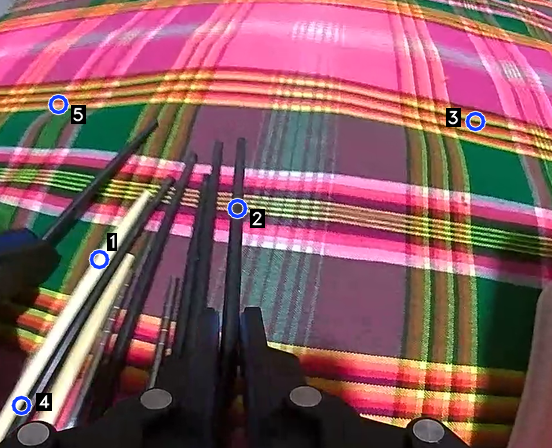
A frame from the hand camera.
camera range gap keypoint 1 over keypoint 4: 37 mm
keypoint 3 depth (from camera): 193 mm
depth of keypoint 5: 217 mm
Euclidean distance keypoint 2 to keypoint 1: 61 mm
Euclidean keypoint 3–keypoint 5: 249 mm
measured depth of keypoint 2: 164 mm
